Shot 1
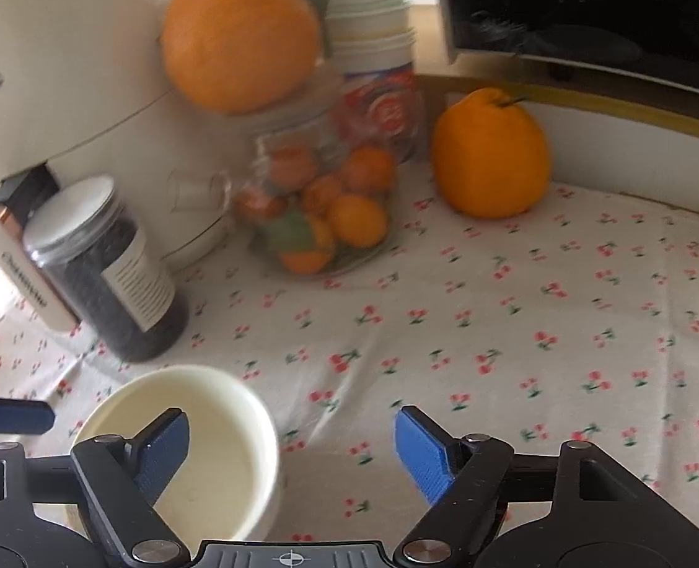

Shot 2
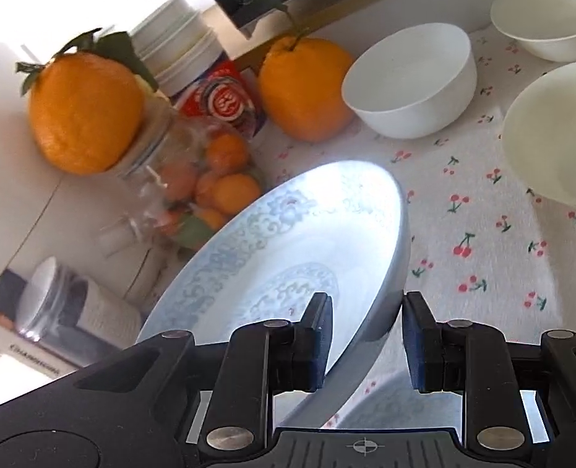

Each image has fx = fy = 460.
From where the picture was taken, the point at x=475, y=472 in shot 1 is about 8 centimetres away.
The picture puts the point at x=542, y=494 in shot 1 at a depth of 8 centimetres.
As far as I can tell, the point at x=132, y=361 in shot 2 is 9 centimetres from the camera.
